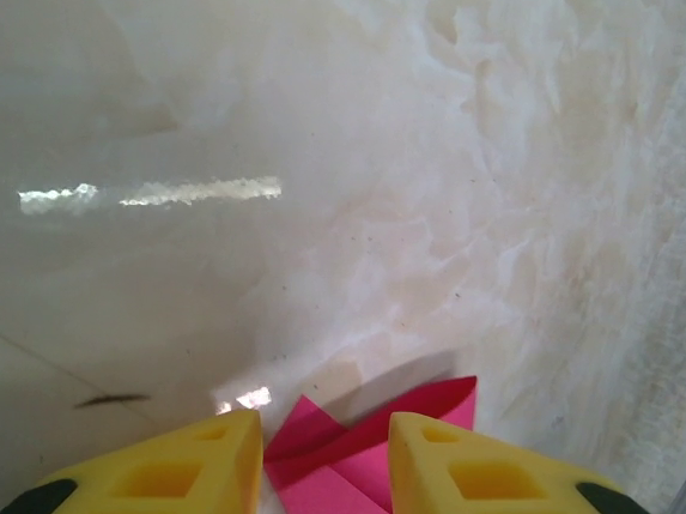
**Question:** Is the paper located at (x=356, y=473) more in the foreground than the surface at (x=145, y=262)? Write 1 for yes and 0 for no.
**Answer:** 0

